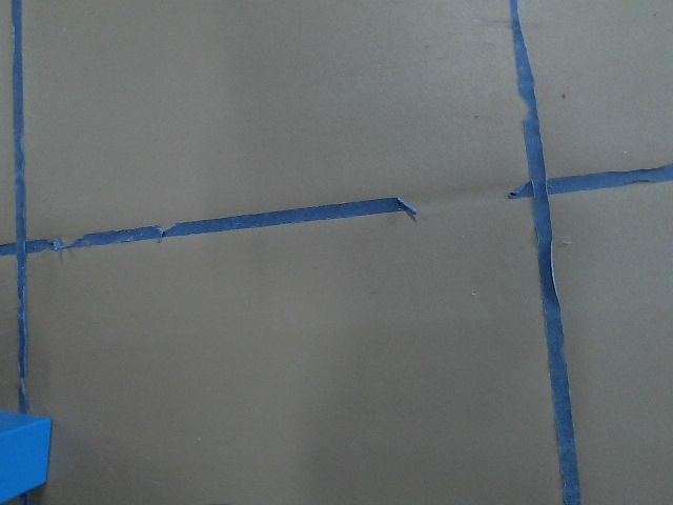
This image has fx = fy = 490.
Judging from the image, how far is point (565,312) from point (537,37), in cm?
~18.0 centimetres
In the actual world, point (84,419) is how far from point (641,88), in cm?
~45.0 centimetres
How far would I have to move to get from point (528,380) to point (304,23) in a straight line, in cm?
~29.0 centimetres
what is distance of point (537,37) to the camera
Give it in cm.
~31.9 centimetres
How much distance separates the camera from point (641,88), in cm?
~30.2 centimetres
